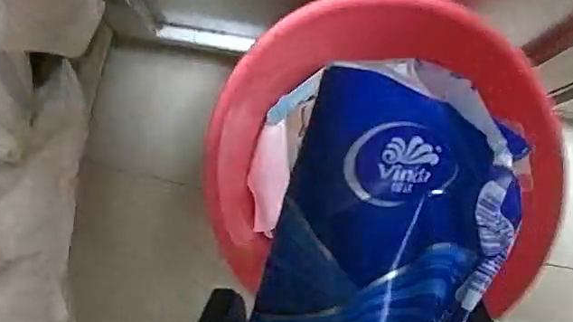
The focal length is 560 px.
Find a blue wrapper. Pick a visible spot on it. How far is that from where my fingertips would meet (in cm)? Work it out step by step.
Where the fingertips would meet: pixel (335, 302), depth ~ 13.1 cm
Blue wrapper: pixel (396, 231), depth ~ 9.6 cm
Forward = object depth - fingertip depth = 9.6 - 13.1 = -3.5 cm
Right of the fingertips ~ 1.1 cm
Down from the fingertips ~ -2.2 cm
Distance = sqrt(forward**2 + right**2 + down**2) = sqrt((-3.5)**2 + 1.1**2 + (-2.2)**2) = 4.3 cm
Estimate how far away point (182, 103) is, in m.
0.498
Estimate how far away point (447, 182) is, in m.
0.098
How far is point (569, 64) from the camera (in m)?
0.402
